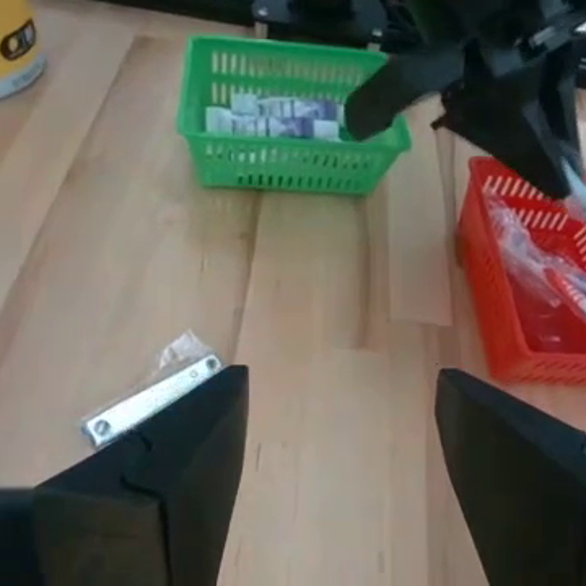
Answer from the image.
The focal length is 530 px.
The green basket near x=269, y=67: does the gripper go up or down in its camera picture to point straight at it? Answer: up
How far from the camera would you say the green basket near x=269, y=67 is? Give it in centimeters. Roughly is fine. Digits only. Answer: 41
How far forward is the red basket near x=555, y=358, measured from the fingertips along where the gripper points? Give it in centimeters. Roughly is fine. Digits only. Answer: 15
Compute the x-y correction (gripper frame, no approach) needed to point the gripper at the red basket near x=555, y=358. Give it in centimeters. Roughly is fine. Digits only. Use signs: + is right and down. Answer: [12, 7]
